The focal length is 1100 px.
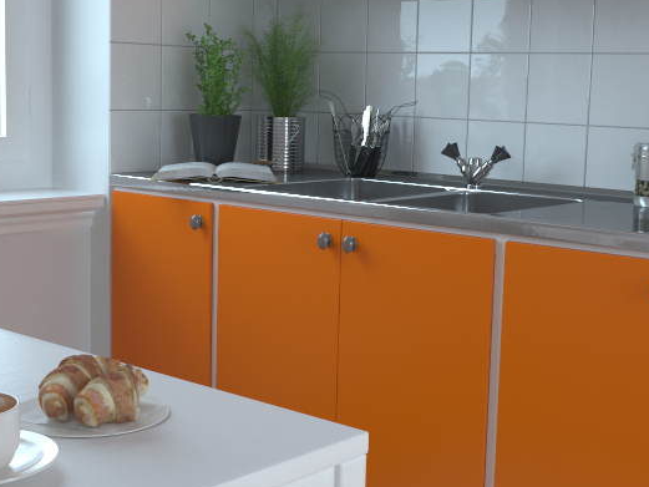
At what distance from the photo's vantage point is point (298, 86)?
10.8 ft

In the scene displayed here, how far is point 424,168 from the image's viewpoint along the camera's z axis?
3213 mm

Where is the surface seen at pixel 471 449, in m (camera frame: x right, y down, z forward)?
(0.32, 0.44, 2.38)

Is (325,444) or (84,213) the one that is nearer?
(325,444)

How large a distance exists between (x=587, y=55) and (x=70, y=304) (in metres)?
1.58

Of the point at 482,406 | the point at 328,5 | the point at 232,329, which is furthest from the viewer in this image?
the point at 328,5

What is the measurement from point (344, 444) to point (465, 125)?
2.10m

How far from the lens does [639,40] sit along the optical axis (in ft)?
9.01

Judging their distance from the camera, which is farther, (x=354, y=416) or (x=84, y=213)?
(x=84, y=213)

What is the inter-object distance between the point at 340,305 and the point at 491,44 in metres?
0.93

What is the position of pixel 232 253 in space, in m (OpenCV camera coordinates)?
(-0.23, 0.02, 2.81)

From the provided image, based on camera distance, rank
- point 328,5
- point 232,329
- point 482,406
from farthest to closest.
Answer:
point 328,5
point 232,329
point 482,406

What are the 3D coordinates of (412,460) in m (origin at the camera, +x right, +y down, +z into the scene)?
(0.20, 0.49, 2.49)

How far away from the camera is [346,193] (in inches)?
124

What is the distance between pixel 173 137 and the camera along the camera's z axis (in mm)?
3262

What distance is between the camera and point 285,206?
2671 mm

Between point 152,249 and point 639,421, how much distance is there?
143cm

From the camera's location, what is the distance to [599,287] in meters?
2.15

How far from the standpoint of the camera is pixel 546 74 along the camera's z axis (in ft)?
9.60

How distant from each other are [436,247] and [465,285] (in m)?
0.11

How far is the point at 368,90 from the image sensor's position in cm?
332

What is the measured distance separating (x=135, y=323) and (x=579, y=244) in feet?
4.57

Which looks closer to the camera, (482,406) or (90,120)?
(482,406)
